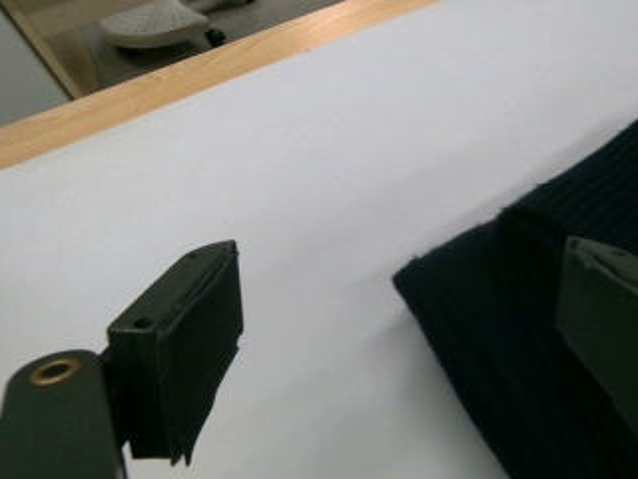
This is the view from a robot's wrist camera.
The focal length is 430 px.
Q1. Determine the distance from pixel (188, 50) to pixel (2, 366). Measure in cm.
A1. 161.9 centimetres

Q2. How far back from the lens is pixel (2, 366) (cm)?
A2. 19.4 centimetres

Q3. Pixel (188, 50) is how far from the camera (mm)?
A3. 1595 millimetres

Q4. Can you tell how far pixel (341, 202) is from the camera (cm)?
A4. 21.6 centimetres

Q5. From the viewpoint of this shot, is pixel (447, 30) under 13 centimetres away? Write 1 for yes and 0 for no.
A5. 0

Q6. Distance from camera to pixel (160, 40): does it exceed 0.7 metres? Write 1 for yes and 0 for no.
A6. 1

